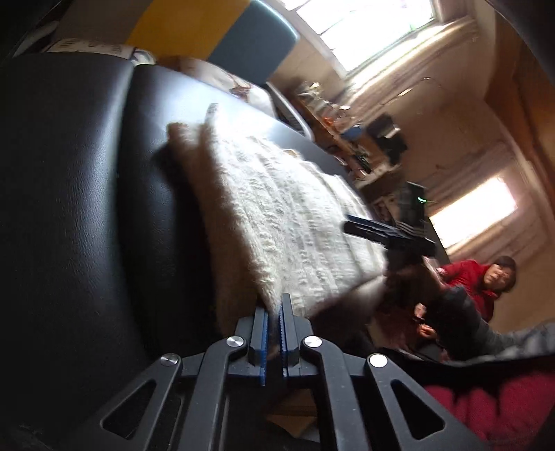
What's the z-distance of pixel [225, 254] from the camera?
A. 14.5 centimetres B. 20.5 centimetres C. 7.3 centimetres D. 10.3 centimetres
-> A
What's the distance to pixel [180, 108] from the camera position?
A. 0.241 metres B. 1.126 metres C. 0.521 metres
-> A
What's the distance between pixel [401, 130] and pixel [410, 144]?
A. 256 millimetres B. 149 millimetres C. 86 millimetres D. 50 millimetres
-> A
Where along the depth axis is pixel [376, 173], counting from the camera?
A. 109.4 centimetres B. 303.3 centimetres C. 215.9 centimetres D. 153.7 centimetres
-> C
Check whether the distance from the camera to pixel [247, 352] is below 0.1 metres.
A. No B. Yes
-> B
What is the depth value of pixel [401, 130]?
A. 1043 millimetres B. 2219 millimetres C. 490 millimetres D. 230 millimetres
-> B
